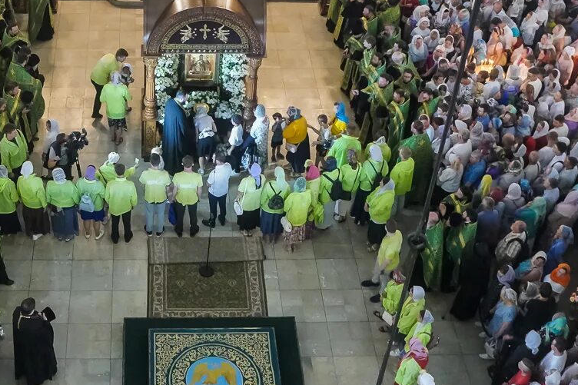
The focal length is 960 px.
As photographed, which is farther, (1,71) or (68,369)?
(1,71)

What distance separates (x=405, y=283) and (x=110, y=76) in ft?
39.4

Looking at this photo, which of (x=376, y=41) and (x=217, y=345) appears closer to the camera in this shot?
(x=217, y=345)

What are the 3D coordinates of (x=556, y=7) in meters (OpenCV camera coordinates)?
(5.04, -3.53, 18.60)

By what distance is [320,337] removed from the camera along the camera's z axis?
539 inches

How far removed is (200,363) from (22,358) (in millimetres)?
2384

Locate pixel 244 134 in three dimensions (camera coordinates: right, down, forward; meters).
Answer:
(-0.72, -0.94, 15.43)

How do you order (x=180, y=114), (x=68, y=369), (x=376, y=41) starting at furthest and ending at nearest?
(x=376, y=41)
(x=180, y=114)
(x=68, y=369)

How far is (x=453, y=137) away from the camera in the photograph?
592 inches

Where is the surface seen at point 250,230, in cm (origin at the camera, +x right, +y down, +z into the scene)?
(-61, 59, 1516)

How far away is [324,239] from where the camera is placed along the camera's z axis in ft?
49.8

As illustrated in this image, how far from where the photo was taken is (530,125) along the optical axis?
1539 centimetres

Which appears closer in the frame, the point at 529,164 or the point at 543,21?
the point at 529,164

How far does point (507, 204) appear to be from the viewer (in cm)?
1382

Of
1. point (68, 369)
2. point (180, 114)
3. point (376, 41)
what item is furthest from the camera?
point (376, 41)

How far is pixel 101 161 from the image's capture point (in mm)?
16152

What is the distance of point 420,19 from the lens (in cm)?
1729

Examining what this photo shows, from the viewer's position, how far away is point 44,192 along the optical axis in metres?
13.8

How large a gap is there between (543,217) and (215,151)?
5.10 m

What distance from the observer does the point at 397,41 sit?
1693 centimetres

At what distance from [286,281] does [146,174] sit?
262cm

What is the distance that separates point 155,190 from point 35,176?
1754mm

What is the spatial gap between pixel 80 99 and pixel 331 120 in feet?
15.3
